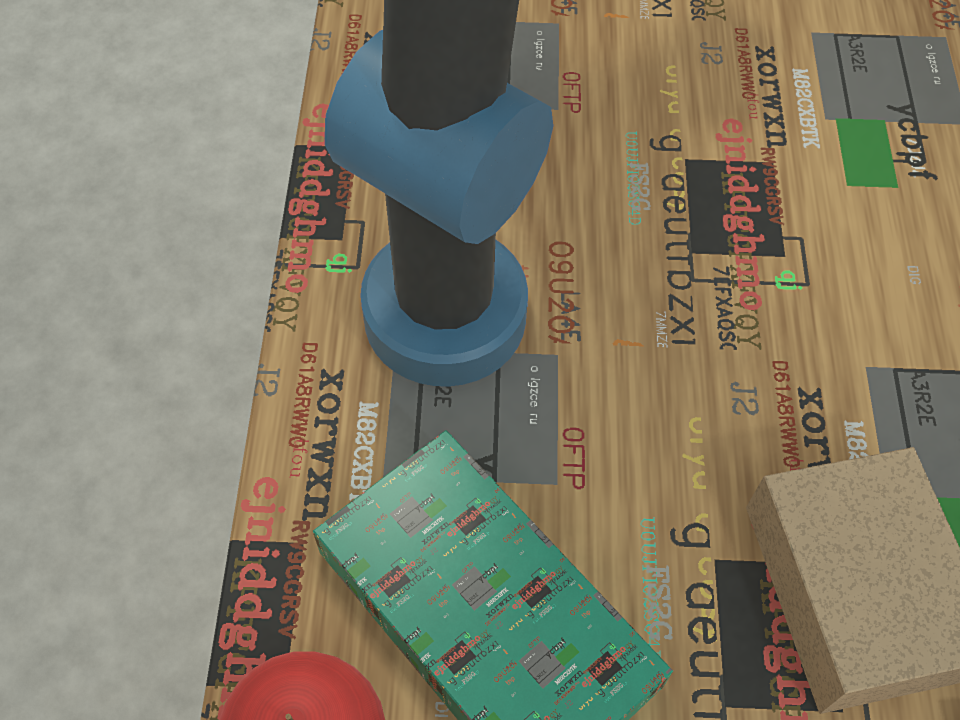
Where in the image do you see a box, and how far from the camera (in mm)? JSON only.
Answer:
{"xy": [485, 597], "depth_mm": 563}

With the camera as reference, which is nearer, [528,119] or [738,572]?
[528,119]

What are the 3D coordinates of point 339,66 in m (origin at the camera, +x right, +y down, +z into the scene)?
(-0.104, -0.217, 0.803)

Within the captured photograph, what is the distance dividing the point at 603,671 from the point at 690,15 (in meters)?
0.520

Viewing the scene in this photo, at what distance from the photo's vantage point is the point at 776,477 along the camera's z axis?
58.9 cm

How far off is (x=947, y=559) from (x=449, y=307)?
0.299m

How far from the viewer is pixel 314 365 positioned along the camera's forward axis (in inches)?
26.52

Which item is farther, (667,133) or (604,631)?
(667,133)

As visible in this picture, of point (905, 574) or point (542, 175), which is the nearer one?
point (905, 574)

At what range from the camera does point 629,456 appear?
645 mm

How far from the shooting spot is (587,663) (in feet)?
1.794

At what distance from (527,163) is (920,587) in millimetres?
296

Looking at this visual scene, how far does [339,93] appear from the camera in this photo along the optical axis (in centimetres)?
52.1

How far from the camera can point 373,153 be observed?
1.715 ft

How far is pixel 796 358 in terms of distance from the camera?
680 millimetres

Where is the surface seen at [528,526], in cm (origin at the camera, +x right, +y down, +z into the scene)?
(2.6, 8.9, 58.4)

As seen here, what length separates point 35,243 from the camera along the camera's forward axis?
6.007 feet

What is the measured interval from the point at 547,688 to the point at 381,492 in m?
0.136
